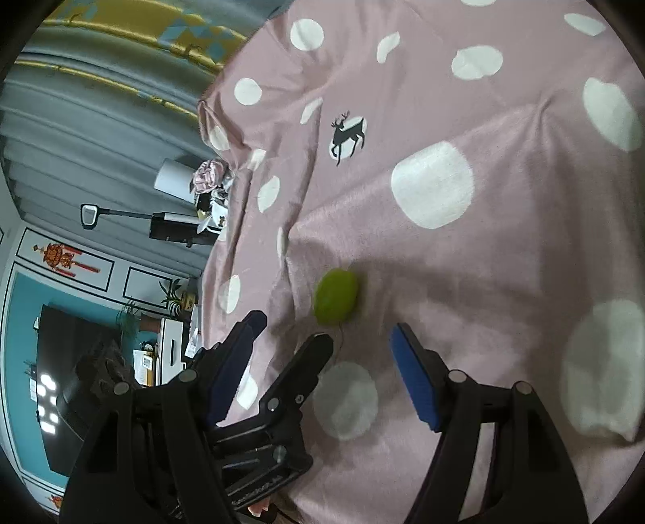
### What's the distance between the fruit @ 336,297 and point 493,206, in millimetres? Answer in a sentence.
Taking depth into account, the fruit @ 336,297 and point 493,206 are 140mm apart.

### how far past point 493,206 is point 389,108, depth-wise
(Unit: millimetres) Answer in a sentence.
Compared with point 493,206, point 389,108 is farther from the lens by 109mm.

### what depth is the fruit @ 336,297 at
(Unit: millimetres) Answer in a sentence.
The estimated depth of the fruit @ 336,297 from the camera is 198mm.

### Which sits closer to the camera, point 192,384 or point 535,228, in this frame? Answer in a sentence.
In the depth comparison of point 192,384 and point 535,228, the closer one is point 192,384.

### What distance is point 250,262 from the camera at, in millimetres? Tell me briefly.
By my estimate, point 250,262 is 397mm from the camera.

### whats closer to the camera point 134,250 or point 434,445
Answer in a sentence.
Comparing point 134,250 with point 434,445, the nearer to the camera is point 434,445.

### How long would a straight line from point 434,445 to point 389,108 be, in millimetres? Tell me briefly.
The distance separating point 434,445 and point 389,108 is roughly 331mm.

